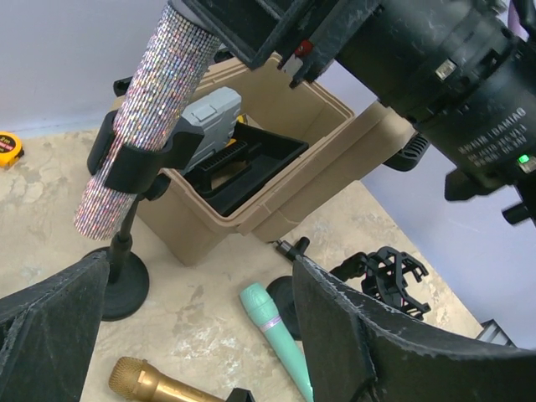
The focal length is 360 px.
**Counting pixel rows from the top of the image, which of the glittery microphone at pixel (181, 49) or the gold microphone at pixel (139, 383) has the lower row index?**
the glittery microphone

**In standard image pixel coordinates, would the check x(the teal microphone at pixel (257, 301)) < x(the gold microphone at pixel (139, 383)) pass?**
no

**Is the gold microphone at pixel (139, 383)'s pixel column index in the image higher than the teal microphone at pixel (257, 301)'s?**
no

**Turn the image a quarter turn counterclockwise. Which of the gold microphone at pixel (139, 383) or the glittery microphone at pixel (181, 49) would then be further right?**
the gold microphone

